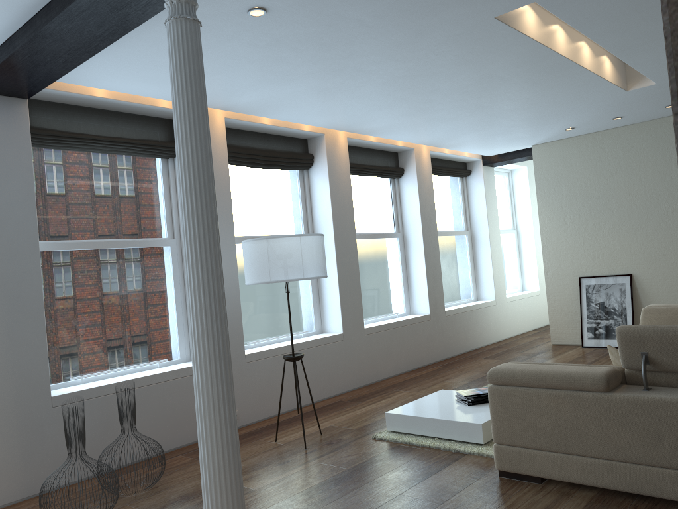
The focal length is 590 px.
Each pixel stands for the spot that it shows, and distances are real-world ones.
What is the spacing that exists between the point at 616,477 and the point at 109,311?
403 centimetres

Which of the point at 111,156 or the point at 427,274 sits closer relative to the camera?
the point at 111,156

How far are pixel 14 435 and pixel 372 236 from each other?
487cm

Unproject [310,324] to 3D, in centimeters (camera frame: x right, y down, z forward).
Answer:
(-33, 82, 688)

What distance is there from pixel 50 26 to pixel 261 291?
3.62m

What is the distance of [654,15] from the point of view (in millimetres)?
4140

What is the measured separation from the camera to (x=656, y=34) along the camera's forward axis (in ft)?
14.9

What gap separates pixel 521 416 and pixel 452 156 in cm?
611

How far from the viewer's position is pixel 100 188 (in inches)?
202

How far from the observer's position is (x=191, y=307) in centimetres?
260

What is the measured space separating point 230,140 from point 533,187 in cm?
696

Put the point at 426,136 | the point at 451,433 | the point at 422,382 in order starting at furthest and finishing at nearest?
1. the point at 426,136
2. the point at 422,382
3. the point at 451,433

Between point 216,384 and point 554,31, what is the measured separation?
3.93 m

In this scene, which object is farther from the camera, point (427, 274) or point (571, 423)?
point (427, 274)

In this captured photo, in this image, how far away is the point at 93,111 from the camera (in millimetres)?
5059

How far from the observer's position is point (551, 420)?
3505mm

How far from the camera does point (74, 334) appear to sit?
4.83 m

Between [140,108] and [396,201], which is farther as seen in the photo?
[396,201]

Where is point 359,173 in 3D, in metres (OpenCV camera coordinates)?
(0.27, -1.05, 7.69)

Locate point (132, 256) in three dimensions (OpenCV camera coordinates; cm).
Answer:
(-185, 1, 527)

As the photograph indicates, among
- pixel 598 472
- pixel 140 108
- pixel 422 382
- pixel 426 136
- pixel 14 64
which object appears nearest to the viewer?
pixel 598 472

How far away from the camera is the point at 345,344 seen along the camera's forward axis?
681 cm

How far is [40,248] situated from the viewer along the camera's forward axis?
15.4 feet
